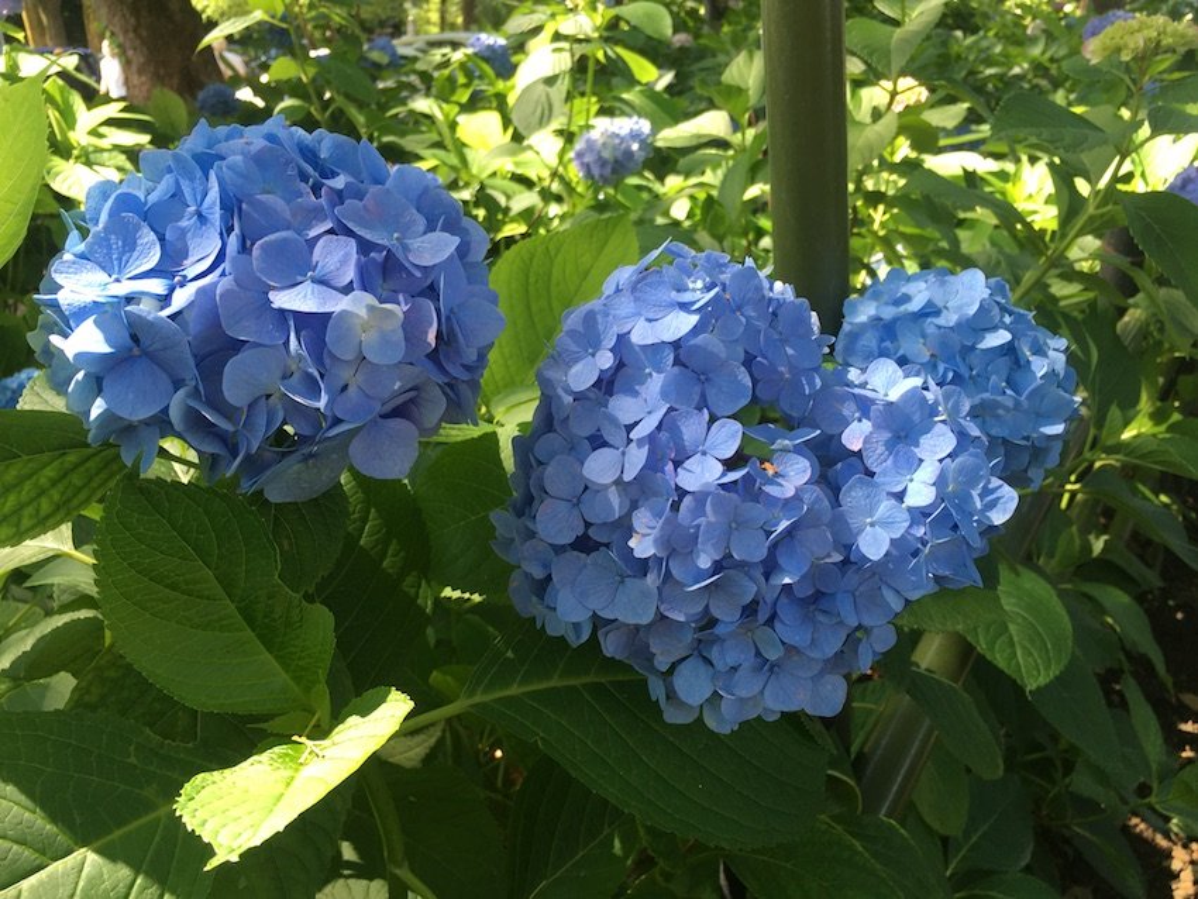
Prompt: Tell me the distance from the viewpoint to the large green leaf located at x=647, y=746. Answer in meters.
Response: Roughly 0.641 meters.

